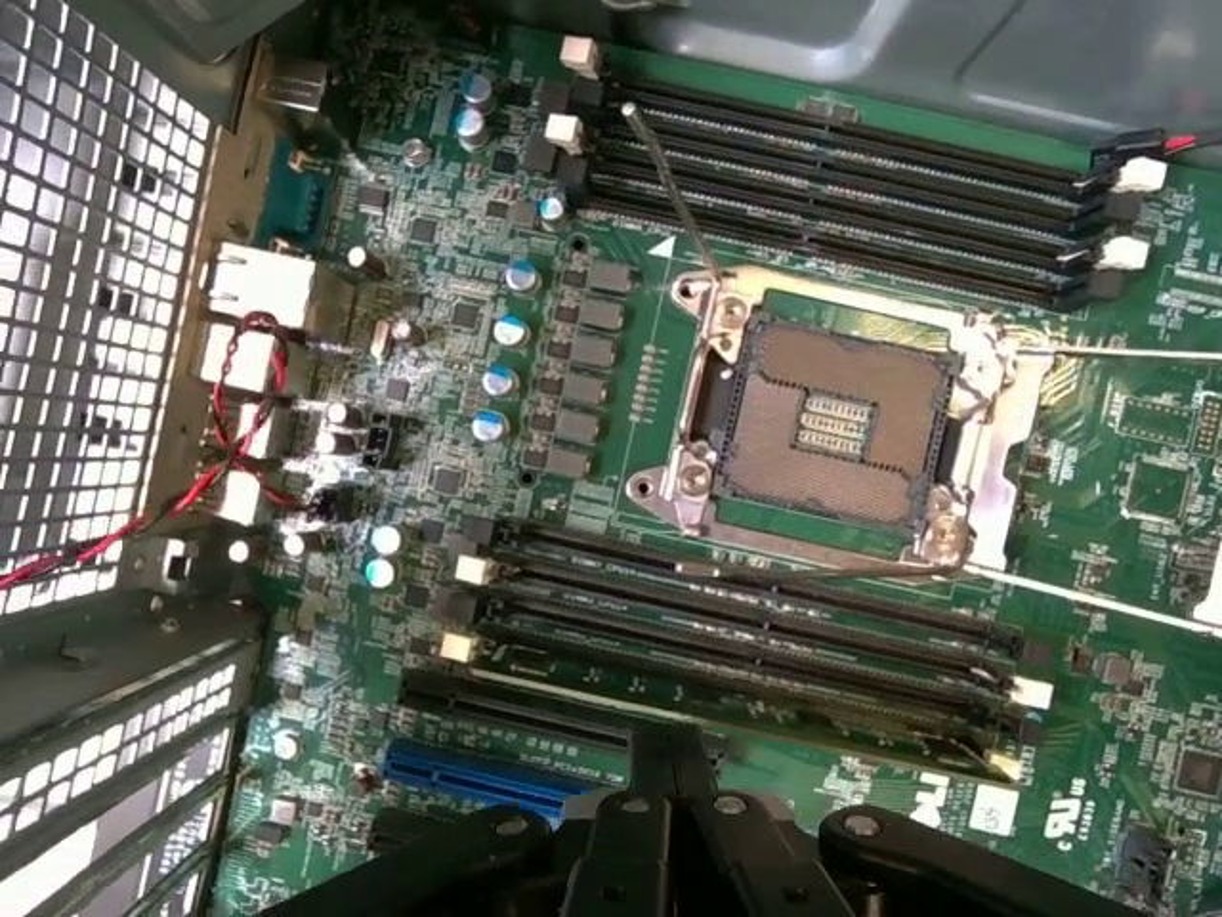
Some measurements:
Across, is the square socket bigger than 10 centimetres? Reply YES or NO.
NO
